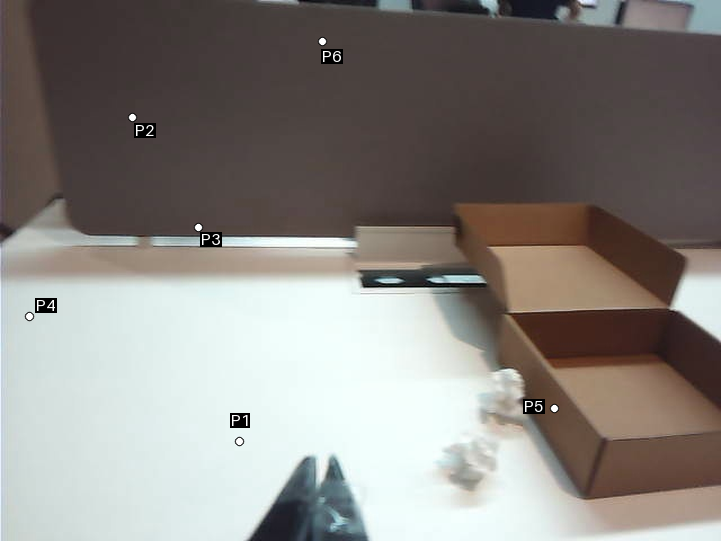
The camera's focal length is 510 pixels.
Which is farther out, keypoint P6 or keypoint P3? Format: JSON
{"estimate": "keypoint P3"}
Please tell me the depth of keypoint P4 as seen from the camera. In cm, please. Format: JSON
{"estimate_cm": 58.9}
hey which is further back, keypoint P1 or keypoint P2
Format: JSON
{"estimate": "keypoint P2"}
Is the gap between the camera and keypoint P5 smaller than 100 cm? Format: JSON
{"estimate": true}
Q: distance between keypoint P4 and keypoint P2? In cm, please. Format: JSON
{"estimate_cm": 28.4}
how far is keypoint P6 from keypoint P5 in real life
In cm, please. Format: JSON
{"estimate_cm": 52.0}
